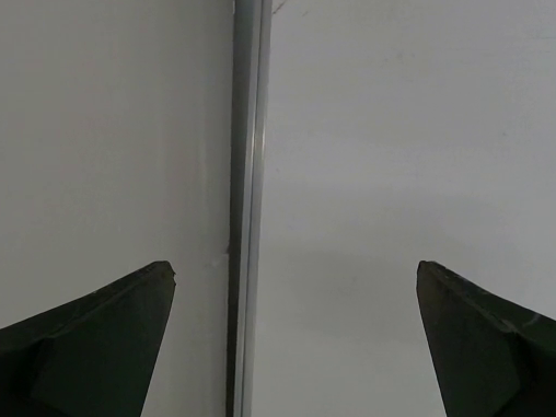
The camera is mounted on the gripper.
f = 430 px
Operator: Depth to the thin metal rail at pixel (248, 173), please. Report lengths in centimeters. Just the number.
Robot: 45.9
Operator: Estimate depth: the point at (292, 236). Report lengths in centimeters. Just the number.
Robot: 38.4
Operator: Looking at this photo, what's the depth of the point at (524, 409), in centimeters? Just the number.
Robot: 7.0
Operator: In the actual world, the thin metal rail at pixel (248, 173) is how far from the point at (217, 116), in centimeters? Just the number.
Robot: 7.3
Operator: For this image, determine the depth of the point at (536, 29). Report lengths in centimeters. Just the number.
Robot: 26.2
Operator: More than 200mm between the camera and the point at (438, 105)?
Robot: Yes
